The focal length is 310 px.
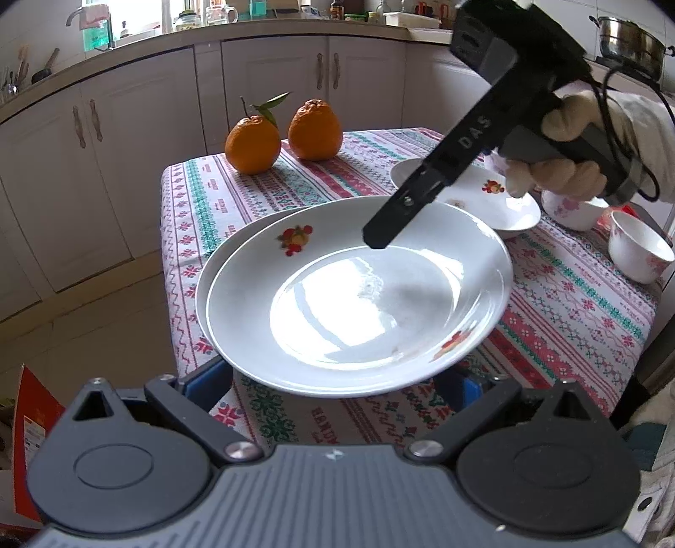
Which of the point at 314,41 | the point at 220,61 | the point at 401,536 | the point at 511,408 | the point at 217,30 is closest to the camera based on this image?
the point at 401,536

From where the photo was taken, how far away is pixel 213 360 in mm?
121

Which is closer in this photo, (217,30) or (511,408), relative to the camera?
(511,408)

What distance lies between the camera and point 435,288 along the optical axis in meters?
0.185

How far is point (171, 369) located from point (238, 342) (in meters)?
0.821

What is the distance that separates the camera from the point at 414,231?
0.216 meters

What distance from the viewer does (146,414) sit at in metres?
0.079

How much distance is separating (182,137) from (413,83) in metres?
0.926

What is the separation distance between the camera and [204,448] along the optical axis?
6.1cm

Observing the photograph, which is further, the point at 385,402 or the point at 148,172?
the point at 148,172

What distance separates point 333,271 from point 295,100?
3.322ft

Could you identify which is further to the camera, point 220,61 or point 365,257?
point 220,61

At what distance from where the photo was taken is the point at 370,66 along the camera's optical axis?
1.009 meters

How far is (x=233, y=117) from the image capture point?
0.903 meters

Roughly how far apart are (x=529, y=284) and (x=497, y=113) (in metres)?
0.180

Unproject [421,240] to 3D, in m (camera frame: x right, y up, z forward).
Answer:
(0.061, 0.030, 0.212)

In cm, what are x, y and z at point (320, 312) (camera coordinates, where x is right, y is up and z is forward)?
(-0.8, -1.7, 18.1)

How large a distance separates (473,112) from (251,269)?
6.10 inches

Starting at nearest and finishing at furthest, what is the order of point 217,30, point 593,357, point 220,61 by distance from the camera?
point 593,357, point 217,30, point 220,61

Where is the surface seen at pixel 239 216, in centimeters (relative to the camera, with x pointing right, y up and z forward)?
(-10.2, 7.2, 32.3)

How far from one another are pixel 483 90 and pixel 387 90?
1.397 feet

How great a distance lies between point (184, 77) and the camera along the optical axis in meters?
0.728

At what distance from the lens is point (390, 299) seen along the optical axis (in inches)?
7.38
